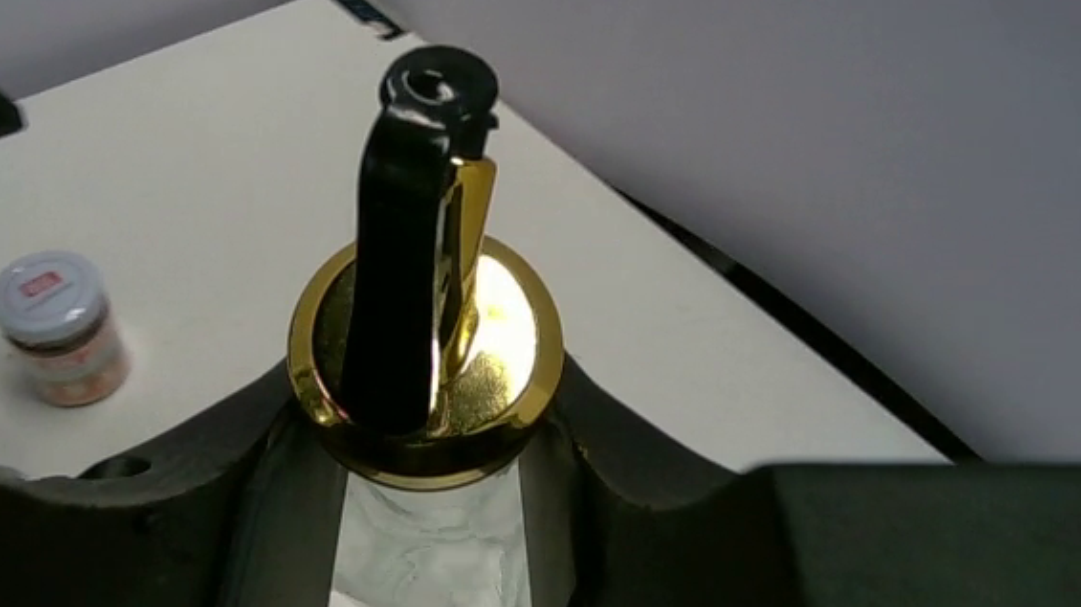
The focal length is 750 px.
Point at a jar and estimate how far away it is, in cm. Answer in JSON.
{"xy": [50, 307], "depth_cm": 44.1}
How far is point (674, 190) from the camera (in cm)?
69.9
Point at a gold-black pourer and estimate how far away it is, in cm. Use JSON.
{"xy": [423, 359], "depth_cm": 10.0}
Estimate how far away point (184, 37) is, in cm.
80.1
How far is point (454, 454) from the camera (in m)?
0.102
